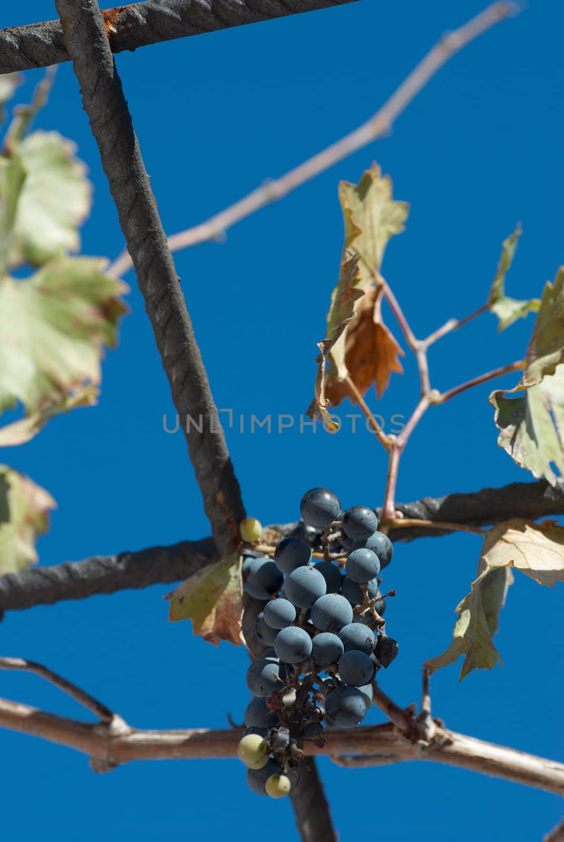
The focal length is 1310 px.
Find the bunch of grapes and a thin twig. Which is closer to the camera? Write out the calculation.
Bunch of grapes: pixel (312, 635), depth: about 47.4 cm
Thin twig: pixel (436, 525), depth: about 54.0 cm
Compare the depths: 47.4 < 54.0
Answer: bunch of grapes
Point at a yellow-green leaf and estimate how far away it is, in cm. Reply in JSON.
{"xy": [496, 583], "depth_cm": 51.8}
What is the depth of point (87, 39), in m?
0.458
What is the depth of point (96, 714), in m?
0.592
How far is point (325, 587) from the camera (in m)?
0.473
